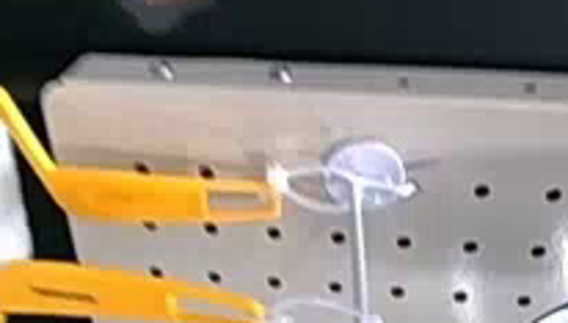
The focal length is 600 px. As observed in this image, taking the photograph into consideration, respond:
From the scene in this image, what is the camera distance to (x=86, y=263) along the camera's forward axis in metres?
0.293

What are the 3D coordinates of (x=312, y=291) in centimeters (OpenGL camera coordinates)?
(1.4, -6.2, -28.5)

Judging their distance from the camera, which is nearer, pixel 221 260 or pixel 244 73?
pixel 244 73

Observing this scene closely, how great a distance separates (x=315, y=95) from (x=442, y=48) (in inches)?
2.62

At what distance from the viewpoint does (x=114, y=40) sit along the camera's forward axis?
0.933 ft

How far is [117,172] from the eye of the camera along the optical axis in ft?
0.794

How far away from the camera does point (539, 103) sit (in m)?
0.230

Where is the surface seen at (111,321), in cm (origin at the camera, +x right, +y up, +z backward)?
(-9.1, -8.5, -31.4)

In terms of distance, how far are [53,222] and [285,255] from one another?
121mm

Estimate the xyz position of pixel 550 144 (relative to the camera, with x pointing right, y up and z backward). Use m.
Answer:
(0.105, 0.006, -0.235)

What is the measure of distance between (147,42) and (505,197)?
17.5 cm

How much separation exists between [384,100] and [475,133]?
3.9cm

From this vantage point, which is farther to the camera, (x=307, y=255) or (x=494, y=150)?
(x=307, y=255)

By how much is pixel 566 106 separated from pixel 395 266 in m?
0.100

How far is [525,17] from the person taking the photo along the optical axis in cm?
25.1

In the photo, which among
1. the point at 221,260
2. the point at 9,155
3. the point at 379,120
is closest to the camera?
the point at 379,120

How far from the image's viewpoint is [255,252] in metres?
0.278

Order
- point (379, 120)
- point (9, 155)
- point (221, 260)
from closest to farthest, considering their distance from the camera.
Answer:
point (379, 120) → point (9, 155) → point (221, 260)

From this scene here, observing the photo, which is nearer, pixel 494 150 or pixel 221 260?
pixel 494 150

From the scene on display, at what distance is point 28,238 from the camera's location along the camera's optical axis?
280 millimetres

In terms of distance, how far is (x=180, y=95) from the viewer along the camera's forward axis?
24.3 centimetres

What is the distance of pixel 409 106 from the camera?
0.769 ft

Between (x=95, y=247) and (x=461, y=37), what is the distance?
195mm
